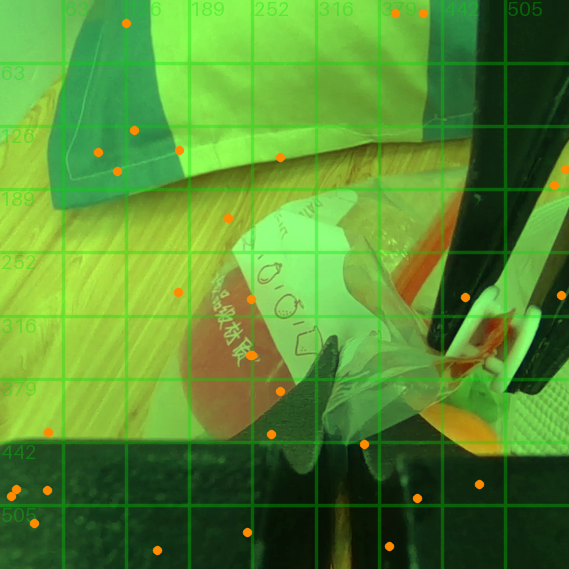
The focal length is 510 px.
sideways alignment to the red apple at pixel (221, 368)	left: 41 millimeters
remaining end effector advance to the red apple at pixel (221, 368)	7 millimeters
